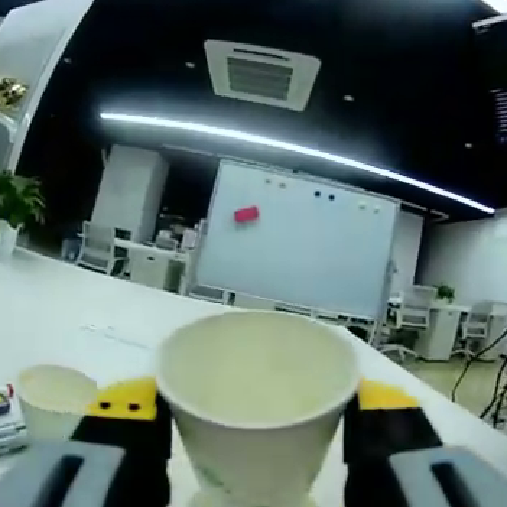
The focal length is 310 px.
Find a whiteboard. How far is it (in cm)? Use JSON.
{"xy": [315, 249], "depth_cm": 135.2}
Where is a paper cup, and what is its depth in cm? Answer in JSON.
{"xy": [257, 384], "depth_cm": 12.7}
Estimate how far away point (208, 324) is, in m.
0.119
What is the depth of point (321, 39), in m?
2.004
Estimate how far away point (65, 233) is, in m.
4.537
